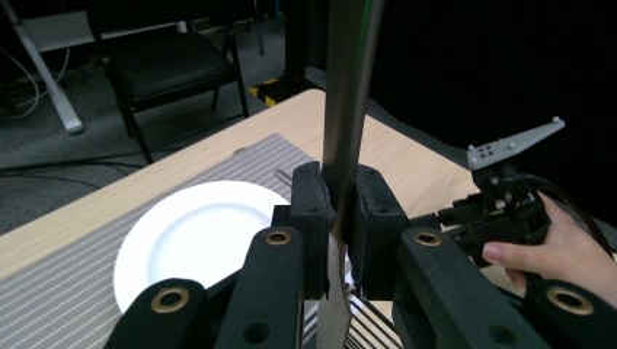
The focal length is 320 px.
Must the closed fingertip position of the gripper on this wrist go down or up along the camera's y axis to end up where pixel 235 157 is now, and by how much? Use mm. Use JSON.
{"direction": "up", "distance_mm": 35}

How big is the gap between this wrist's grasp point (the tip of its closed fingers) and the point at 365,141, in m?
0.462

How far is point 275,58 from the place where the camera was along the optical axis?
213.3 centimetres

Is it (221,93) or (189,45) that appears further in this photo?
(221,93)

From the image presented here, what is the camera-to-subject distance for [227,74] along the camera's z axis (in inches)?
46.03

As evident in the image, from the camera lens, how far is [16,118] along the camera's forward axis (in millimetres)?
1550

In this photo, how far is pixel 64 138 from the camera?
1464mm

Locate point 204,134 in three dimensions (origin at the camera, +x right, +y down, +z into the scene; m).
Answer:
(-0.498, -0.192, 1.508)

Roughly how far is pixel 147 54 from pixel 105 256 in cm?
106.0

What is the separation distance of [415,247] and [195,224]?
0.375 metres

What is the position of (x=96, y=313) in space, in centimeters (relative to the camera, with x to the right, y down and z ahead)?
(-22.4, 14.7, 33.1)

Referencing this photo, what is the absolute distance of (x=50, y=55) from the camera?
5.861 ft

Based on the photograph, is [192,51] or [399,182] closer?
[399,182]

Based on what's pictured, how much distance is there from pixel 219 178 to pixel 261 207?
10.9cm

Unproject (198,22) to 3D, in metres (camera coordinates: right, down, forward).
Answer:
(-0.821, -1.137, 2.344)

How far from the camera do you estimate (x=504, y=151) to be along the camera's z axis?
0.287 meters

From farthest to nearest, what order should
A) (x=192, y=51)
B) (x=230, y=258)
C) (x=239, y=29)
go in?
(x=239, y=29) > (x=192, y=51) > (x=230, y=258)

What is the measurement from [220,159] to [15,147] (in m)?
1.474

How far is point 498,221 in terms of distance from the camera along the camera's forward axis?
286mm

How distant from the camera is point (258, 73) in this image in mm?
1982

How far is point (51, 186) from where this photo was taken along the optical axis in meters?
1.257

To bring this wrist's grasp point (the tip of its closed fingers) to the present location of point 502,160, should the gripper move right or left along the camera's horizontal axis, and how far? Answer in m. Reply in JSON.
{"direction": "right", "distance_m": 0.171}

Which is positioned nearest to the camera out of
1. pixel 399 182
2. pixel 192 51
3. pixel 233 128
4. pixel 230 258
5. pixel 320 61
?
pixel 230 258

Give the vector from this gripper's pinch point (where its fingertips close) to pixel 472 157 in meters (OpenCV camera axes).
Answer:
(0.149, -0.024, 0.191)

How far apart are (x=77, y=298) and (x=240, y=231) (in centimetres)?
18.7

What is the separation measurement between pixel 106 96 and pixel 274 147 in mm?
1641

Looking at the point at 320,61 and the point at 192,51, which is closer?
the point at 192,51
